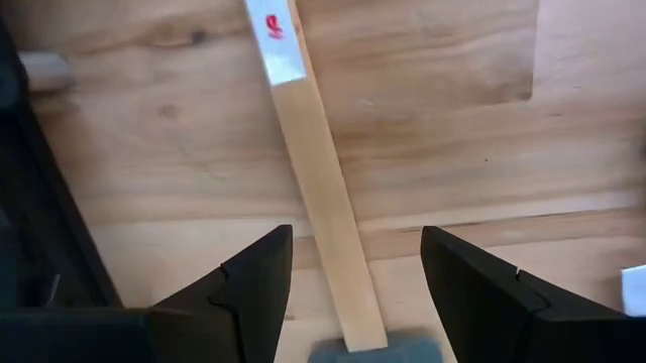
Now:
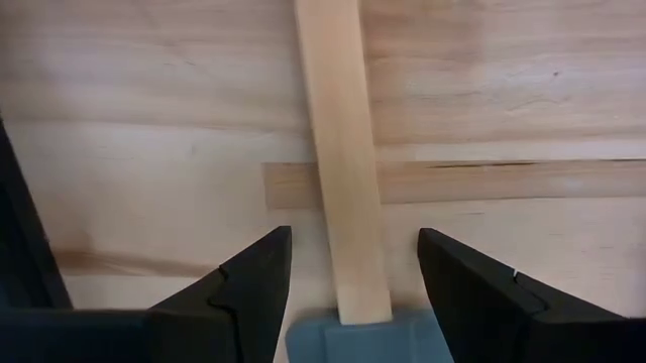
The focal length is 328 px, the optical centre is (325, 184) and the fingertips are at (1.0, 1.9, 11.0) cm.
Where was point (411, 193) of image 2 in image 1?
[389, 251]
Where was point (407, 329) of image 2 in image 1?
[401, 353]
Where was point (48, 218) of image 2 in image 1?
[123, 290]
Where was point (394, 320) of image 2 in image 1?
[389, 346]
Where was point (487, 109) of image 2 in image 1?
[438, 188]
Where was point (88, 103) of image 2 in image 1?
[144, 208]
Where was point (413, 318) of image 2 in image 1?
[405, 343]
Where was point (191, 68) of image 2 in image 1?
[215, 179]
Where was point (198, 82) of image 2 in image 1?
[221, 188]
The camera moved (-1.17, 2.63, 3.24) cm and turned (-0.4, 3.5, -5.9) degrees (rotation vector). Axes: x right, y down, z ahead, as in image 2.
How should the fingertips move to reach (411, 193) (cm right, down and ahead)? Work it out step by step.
Match in image 1: (389, 251)
Lens distortion: small
Corrected for the turn = (389, 251) rotated by (0.4, -3.5, 5.9) degrees = (361, 253)
Parallax in y = 253 - 193 = 60 px
Pixels from centre = 253 - 184 = 69 px
Depth = (focal length * move down - pixels from centre * move ahead) / parallax = (328 * 2.63 - 69 * 3.24) / 60 = (862.64 - 223.56) / 60 = 639.08 / 60 = 10.7 cm
Right of the camera = (x - centre x) * depth / focal length = (411 - 325) * 10.7 / 328 = 2.8 cm
Down from the camera = (y - centre y) * depth / focal length = (193 - 184) * 10.7 / 328 = 0.3 cm
Offset = (right, down, depth) - fingertips = (2.8, 0.3, 10.7) - (1.0, 1.9, 11.0) = (1.8, -1.6, -0.3) cm
Would closing now pinch that exact spot? maybe
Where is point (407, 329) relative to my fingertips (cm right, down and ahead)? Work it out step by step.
Match in image 1: (401, 353)
Lens distortion: small
Corrected for the turn = (401, 353) rotated by (0.4, -3.5, 5.9) degrees = (363, 354)
Parallax in x = 363 - 407 = -44 px
Pixels from centre = 363 - 325 = 38 px
Depth = (focal length * move right - pixels from centre * move ahead) / parallax = (328 * (-1.17) - 38 * 3.24) / (-44) = (-383.76 - 123.12) / (-44) = -506.88 / (-44) = 11.5 cm
Right of the camera = (x - centre x) * depth / focal length = (407 - 325) * 11.5 / 328 = 2.9 cm
Down from the camera = (y - centre y) * depth / focal length = (329 - 184) * 11.5 / 328 = 5.1 cm
Offset = (right, down, depth) - fingertips = (2.9, 5.1, 11.5) - (1.0, 1.9, 11.0) = (1.9, 3.2, 0.5) cm
Would closing now pinch that exact spot? no
